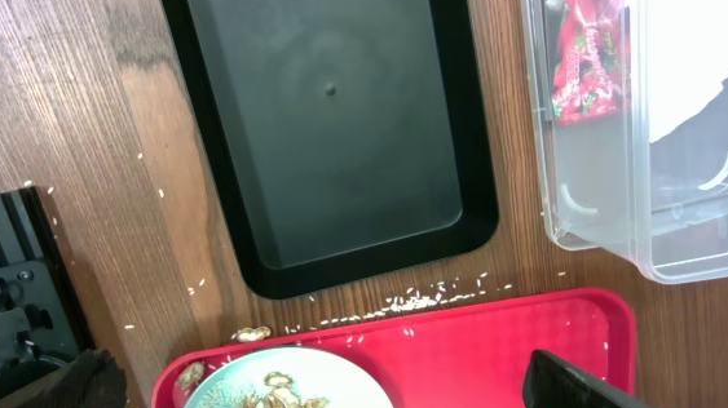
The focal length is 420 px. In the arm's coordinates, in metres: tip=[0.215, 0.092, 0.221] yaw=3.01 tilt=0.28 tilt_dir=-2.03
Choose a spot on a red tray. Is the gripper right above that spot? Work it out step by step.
Red tray: at (448, 367)
Going straight down, the gripper lands at: (296, 209)
Error right in the picture: about 0.131 m
Error up in the picture: about -0.140 m
Picture right, in the arm's axes = (cos(yaw), sin(yaw)) = (cos(3.01), sin(3.01)) = (-0.991, 0.131)
Picture up, in the arm's axes = (-sin(yaw), cos(yaw)) = (-0.131, -0.991)
Move = error right * picture right + error up * picture up = 0.131 * (-0.991, 0.131) + (-0.140) * (-0.131, -0.991) = (-0.111, 0.156) m
Target = tip + move = (0.215, 0.092) + (-0.111, 0.156) = (0.104, 0.248) m
Distance to move = sqrt((-0.111)^2 + 0.156^2) = 0.191 m
Lined up (within 0.02 m)? 0.191 >= 0.02, so no
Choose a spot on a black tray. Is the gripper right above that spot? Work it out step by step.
Black tray: at (330, 74)
Going straight down, the gripper lands at: (296, 209)
Error right in the picture: about 0.025 m
Error up in the picture: about 0.101 m
Picture right, in the arm's axes = (cos(yaw), sin(yaw)) = (cos(3.01), sin(3.01)) = (-0.991, 0.131)
Picture up, in the arm's axes = (-sin(yaw), cos(yaw)) = (-0.131, -0.991)
Move = error right * picture right + error up * picture up = 0.025 * (-0.991, 0.131) + 0.101 * (-0.131, -0.991) = (-0.038, -0.097) m
Target = tip + move = (0.215, 0.092) + (-0.038, -0.097) = (0.177, -0.005) m
Distance to move = sqrt((-0.038)^2 + (-0.097)^2) = 0.104 m
Lined up (within 0.02 m)? 0.104 >= 0.02, so no
